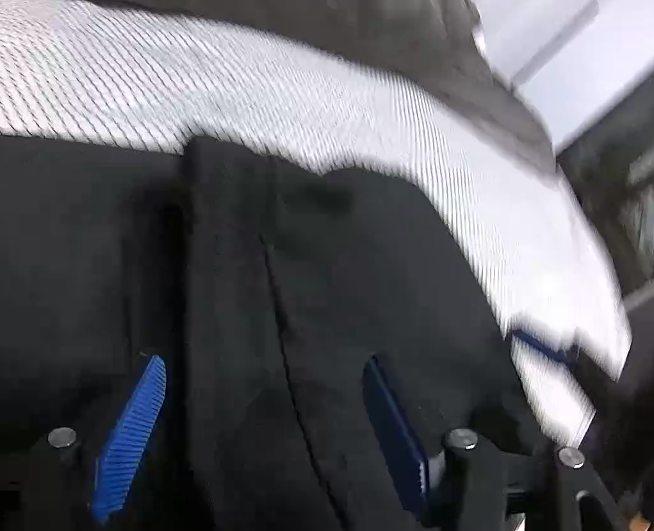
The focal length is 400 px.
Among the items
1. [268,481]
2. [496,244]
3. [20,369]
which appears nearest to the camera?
[20,369]

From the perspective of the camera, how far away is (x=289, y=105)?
34.5 cm

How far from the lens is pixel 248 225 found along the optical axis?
20.9 cm

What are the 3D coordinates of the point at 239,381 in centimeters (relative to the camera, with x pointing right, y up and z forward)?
(-3.7, -5.1, 16.5)

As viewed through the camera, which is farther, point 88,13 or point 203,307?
point 88,13

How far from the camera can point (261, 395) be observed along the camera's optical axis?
0.168 m

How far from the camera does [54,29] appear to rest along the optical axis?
0.228 m

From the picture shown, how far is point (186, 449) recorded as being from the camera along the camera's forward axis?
137 mm

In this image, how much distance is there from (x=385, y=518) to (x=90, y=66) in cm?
34.3

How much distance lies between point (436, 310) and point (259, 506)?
0.180m

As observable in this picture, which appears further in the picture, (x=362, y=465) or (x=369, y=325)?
(x=369, y=325)

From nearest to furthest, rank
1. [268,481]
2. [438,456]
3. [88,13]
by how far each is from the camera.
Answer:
1. [438,456]
2. [268,481]
3. [88,13]

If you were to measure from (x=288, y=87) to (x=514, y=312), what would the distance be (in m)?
0.341

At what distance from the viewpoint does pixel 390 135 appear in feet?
1.438

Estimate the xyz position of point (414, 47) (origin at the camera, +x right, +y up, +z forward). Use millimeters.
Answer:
(135, 309, 502)

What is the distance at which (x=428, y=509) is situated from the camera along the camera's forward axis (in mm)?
71

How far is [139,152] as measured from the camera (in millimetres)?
196

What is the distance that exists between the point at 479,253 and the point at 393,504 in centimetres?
32.0

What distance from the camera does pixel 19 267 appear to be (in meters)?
0.127

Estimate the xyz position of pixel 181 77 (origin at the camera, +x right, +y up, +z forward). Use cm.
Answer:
(-11.3, 15.4, 28.1)

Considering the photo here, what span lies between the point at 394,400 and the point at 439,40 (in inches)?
22.20

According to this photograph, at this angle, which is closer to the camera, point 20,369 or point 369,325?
point 20,369

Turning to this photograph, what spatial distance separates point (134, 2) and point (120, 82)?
17.0 cm
